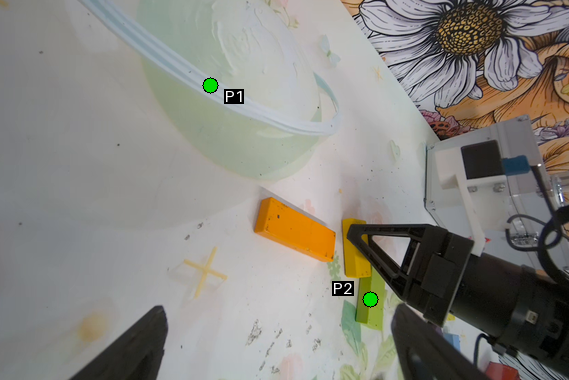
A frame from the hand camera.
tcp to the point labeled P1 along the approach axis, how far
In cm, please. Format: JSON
{"answer_cm": 14.4}
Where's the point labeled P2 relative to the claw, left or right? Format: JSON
{"answer": "right"}
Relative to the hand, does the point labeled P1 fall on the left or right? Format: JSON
{"answer": "left"}
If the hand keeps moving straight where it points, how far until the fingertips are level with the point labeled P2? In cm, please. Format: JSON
{"answer_cm": 11.0}
